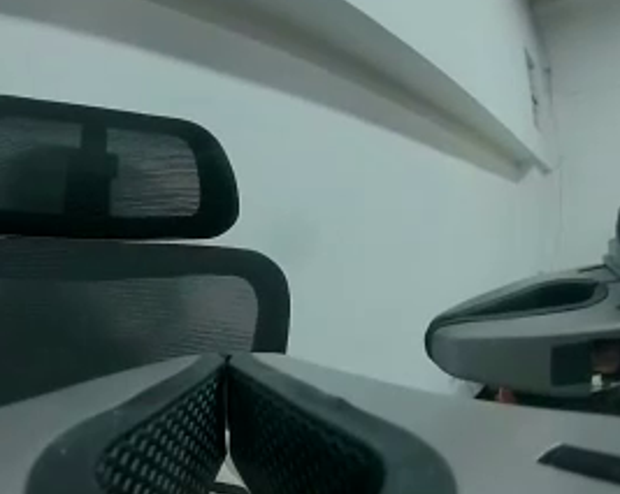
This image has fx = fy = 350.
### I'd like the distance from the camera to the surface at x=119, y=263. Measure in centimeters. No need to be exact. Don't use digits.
thirty-seven centimetres

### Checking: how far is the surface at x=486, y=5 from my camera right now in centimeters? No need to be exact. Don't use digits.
one hundred thirty-seven centimetres

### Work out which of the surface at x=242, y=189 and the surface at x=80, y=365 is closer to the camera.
the surface at x=80, y=365

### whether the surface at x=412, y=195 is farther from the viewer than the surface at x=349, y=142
yes

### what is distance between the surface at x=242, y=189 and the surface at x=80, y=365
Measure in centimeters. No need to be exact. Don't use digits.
thirty-nine centimetres

